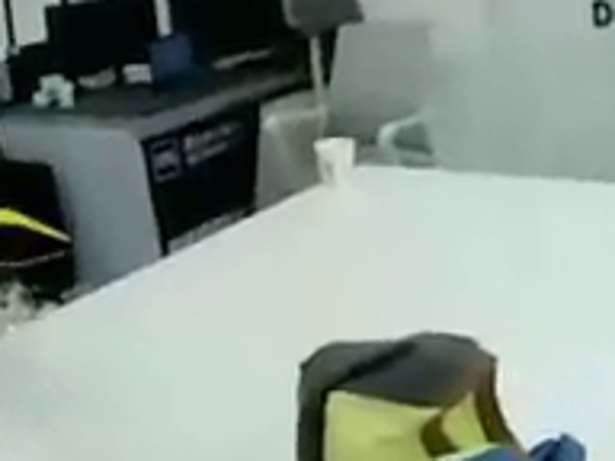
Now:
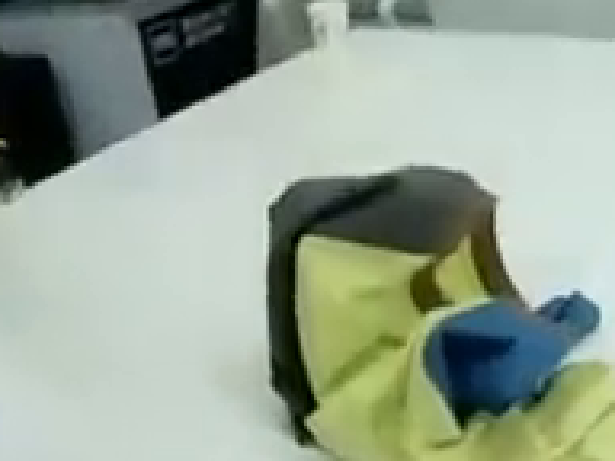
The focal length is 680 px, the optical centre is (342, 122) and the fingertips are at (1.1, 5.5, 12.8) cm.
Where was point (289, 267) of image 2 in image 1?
[318, 419]
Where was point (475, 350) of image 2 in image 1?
out of view
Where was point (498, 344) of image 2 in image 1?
out of view
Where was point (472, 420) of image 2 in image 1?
out of view
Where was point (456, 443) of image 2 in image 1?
out of view
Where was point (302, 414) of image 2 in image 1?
out of view
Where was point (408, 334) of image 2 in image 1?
out of view
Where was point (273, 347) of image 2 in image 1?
out of view
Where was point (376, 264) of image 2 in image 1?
[393, 416]
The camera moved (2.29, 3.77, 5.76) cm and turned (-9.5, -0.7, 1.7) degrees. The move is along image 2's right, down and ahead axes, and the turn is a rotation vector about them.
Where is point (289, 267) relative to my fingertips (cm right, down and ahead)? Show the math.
In image 1: (318, 419)
Lens distortion: large, but it mostly cancels out here
Without the rotation = (318, 419) rotated by (9.5, 0.7, -1.7) degrees = (334, 293)
Parallax in x = 334 − 289 = 45 px
Pixels from centre = 334 − 342 = -8 px
Depth = (focal length × move right − pixels from centre × move ahead) / parallax = (680 × 2.29 − (-8) × 5.76) / 45 = (1557.2 − (-46.08)) / 45 = 1603.28 / 45 = 35.6 cm
Right of the camera ≈ -2.8 cm
Down from the camera ≈ 7.8 cm
From the fingertips = (right, down, depth) − fingertips = (-2.8, 7.8, 35.6) − (1.1, 5.5, 12.8) = (-3.9, 2.3, 22.8) cm
Between the fingers? no
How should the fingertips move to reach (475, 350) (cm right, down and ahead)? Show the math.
In image 1: out of view, so can't triangulate
Depth ≈ 29.6 cm
Right of the camera ≈ 6.1 cm
Down from the camera ≈ 10.5 cm
From the fingertips = (right, down, depth) − fingertips = (6.1, 10.5, 29.6) − (1.1, 5.5, 12.8) = (5.0, 5.0, 16.8) cm
Between the fingers? no
